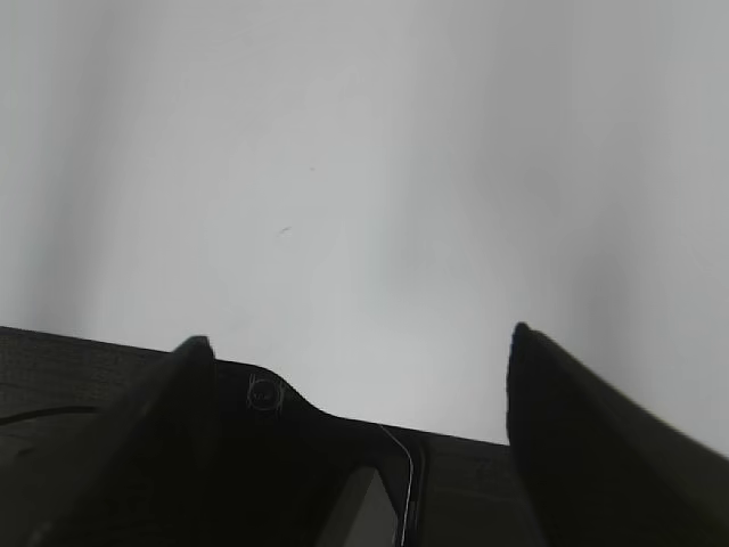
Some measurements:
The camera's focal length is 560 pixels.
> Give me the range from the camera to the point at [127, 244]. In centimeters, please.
In this image, the depth of the point at [127, 244] is roughly 40.8 centimeters.
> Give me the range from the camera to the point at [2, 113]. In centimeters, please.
In this image, the depth of the point at [2, 113] is roughly 43.2 centimeters.
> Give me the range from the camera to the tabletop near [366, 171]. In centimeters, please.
In this image, the depth of the tabletop near [366, 171] is roughly 39.1 centimeters.
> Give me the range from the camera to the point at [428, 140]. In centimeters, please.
In this image, the depth of the point at [428, 140] is roughly 38.7 centimeters.
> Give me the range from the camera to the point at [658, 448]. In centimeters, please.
In this image, the depth of the point at [658, 448] is roughly 7.6 centimeters.
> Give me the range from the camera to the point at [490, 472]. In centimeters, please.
In this image, the depth of the point at [490, 472] is roughly 117.3 centimeters.
